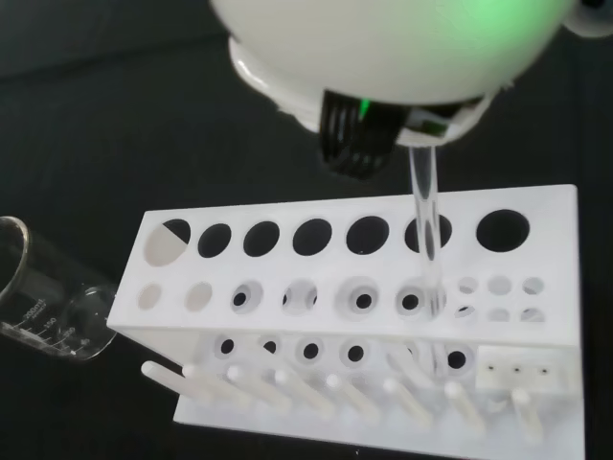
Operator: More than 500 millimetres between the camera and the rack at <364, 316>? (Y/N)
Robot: N
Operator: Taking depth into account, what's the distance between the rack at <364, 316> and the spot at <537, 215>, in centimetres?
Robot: 8.7 centimetres
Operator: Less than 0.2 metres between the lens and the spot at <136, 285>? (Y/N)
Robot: N
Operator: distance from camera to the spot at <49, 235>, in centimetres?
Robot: 51.3 centimetres
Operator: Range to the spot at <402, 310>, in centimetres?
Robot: 26.6 centimetres
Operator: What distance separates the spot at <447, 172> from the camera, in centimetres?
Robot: 39.0 centimetres
